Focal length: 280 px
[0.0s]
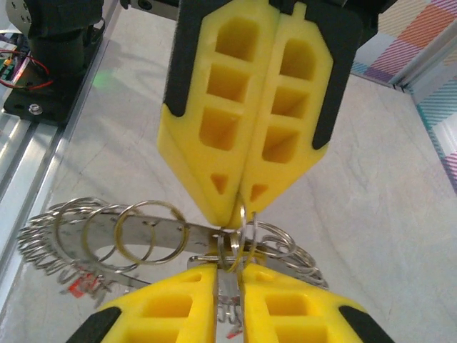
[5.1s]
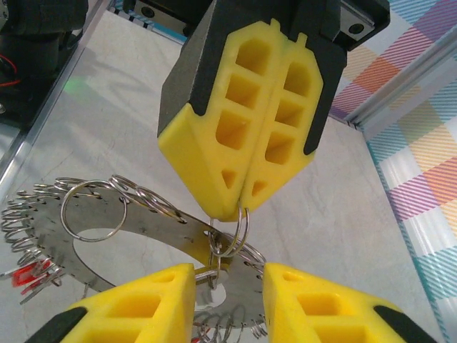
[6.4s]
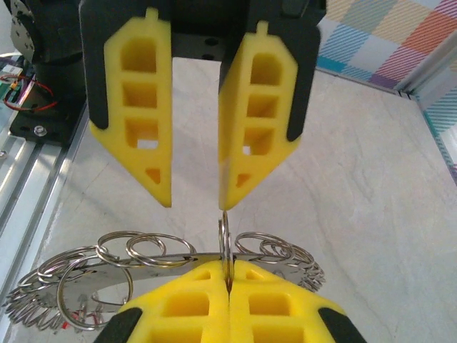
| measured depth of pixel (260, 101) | 9.7 cm. |
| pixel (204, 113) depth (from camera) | 46.4 cm. |
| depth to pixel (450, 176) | 58.5 cm. |
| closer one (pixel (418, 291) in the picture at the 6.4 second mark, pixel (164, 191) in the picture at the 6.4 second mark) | Pixel (164, 191) in the picture at the 6.4 second mark. |
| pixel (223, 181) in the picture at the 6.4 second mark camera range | 11.0 cm. |
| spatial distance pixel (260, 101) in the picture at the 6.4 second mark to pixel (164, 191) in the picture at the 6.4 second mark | 4.6 cm. |
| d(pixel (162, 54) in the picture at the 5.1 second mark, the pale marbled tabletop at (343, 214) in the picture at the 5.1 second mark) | 46.8 cm. |
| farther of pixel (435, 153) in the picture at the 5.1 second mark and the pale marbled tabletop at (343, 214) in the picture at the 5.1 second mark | Pixel (435, 153) in the picture at the 5.1 second mark. |
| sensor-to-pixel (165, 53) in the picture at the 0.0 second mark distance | 48.5 cm. |
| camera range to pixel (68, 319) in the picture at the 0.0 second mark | 25.9 cm. |
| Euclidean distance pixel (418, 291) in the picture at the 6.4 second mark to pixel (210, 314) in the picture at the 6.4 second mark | 47.8 cm. |
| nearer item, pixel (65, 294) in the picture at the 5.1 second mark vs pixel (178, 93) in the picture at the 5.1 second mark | Pixel (178, 93) in the picture at the 5.1 second mark. |
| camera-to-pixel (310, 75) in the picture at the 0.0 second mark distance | 8.1 cm. |
